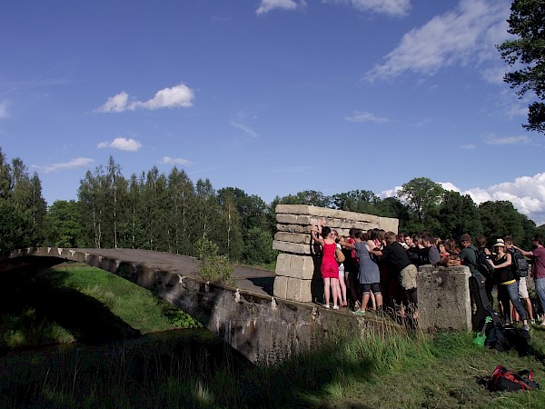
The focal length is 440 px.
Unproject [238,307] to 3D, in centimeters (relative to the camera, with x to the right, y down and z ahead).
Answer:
(-71, 213, 914)

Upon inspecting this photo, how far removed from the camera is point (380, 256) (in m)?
7.68

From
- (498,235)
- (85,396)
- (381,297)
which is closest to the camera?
(85,396)

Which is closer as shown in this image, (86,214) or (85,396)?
(85,396)

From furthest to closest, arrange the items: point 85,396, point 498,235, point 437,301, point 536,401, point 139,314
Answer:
point 498,235 > point 139,314 > point 437,301 > point 85,396 > point 536,401

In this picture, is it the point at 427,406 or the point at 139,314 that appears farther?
the point at 139,314

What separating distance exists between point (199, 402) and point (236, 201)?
7435cm

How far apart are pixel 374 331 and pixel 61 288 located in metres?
23.4

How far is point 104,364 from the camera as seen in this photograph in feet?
46.6

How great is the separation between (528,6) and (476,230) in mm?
39871

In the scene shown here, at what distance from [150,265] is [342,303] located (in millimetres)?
6356

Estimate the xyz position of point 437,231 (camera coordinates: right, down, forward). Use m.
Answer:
(20.26, 3.30, 54.87)

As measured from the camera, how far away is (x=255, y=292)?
9458 mm

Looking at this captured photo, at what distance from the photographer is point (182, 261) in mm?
16042

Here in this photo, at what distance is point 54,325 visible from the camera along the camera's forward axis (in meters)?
21.3

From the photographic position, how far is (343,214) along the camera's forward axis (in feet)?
29.7

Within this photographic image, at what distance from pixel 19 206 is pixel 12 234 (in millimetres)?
5156

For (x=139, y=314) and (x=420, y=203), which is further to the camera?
(x=420, y=203)

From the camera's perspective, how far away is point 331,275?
25.7ft

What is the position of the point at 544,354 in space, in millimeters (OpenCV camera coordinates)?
(3266, 1806, 5376)

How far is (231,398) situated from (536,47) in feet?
51.5

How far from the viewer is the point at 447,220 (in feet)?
177

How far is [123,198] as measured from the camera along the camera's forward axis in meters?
40.0
